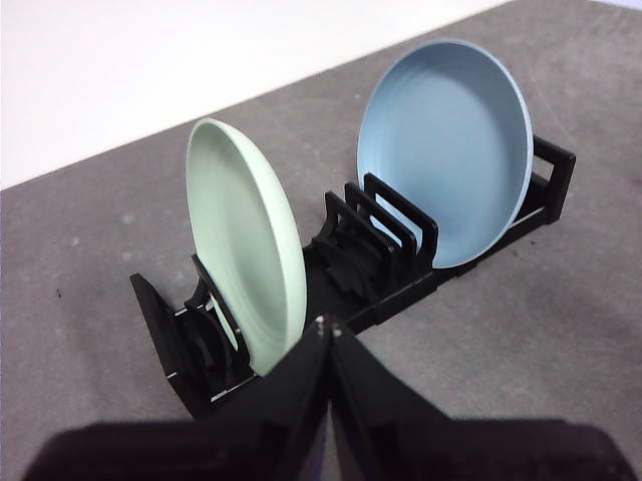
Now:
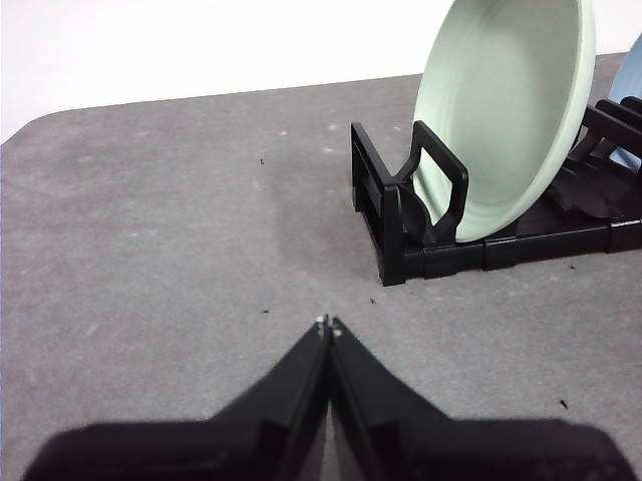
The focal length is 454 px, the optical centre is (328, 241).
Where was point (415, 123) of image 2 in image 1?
[193, 254]
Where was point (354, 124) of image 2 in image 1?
[133, 274]
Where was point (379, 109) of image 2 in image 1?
[172, 180]
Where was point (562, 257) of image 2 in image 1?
hidden
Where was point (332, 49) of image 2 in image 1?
[105, 113]
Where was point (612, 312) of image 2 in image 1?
hidden
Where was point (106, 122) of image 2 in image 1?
out of view
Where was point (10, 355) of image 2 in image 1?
out of view
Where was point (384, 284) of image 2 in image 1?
hidden
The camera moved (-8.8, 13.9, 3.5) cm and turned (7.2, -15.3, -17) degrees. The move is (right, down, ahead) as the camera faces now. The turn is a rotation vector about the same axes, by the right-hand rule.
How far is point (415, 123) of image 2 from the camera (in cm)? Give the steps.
In image 1: (193, 254)
Lens distortion: small
Corrected for the turn = (193, 254) rotated by (-7.2, 15.3, 17) degrees = (310, 288)
Parallax in y = 288 - 123 = 165 px
Pixels from centre = 288 - 241 = 47 px
Depth = (focal length * move down - pixels from centre * move ahead) / parallax = (454 * 13.9 - 47 * 3.5) / 165 = (6310.6 - 164.5) / 165 = 6146.1 / 165 = 37.2 cm
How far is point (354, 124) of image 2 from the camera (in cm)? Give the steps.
In image 1: (133, 274)
Lens distortion: small
Corrected for the turn = (133, 274) rotated by (-7.2, 15.3, 17) degrees = (253, 289)
Parallax in y = 289 - 124 = 165 px
Pixels from centre = 289 - 241 = 48 px
Depth = (focal length * move down - pixels from centre * move ahead) / parallax = (454 * 13.9 - 48 * 3.5) / 165 = (6310.6 - 168) / 165 = 6142.6 / 165 = 37.2 cm
